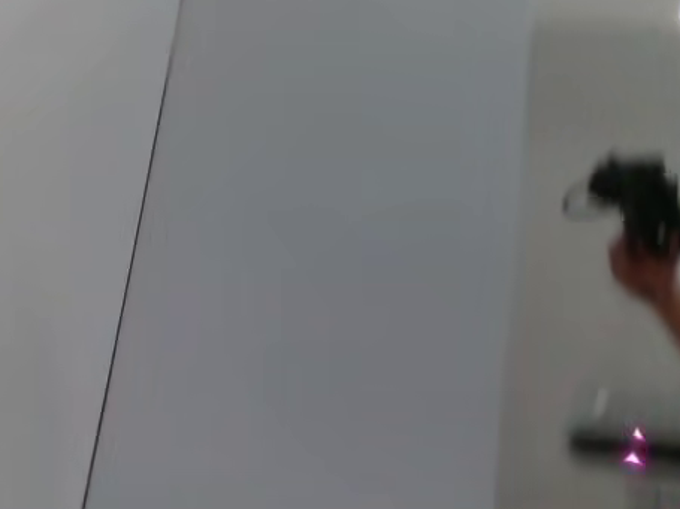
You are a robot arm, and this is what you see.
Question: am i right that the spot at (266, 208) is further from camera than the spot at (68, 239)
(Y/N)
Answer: Y

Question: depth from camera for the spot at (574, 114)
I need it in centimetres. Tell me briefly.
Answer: 195.4 centimeters.

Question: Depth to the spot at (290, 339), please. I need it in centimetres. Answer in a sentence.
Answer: The camera is 93.0 centimeters from the spot at (290, 339).

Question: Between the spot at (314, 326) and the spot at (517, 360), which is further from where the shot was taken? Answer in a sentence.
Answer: That would be the spot at (517, 360).

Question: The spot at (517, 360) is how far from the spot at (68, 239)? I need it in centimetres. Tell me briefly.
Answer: Close to 119.8 centimeters.

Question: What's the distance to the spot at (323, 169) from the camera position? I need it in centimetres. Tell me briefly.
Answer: Approximately 97.1 centimeters.

